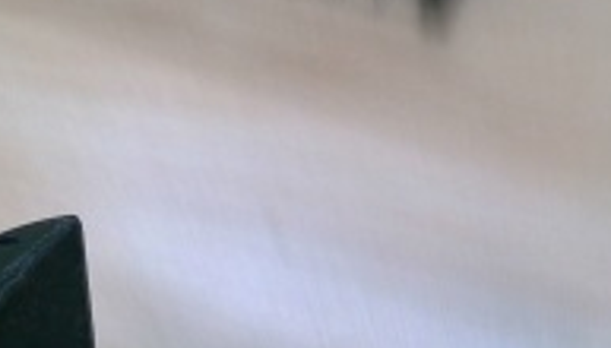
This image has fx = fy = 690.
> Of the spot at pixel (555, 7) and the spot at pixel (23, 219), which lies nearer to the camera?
The spot at pixel (23, 219)
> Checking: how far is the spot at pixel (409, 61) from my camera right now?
17.9 cm
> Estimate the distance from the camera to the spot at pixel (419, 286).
14.3 cm
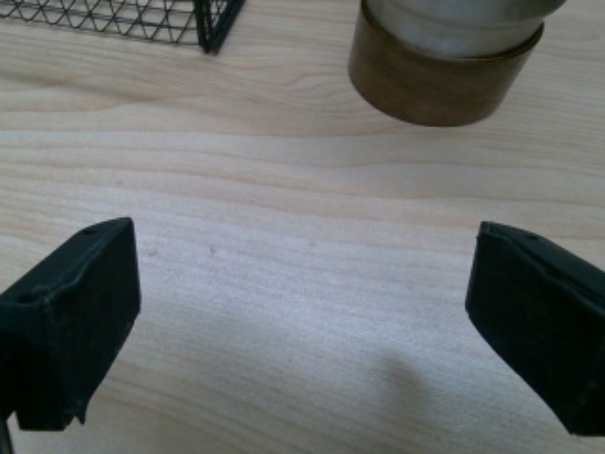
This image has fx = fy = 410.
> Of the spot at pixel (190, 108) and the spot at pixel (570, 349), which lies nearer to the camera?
The spot at pixel (570, 349)
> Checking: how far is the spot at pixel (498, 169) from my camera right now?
16.2 cm
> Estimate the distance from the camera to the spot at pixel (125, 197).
14.4 cm
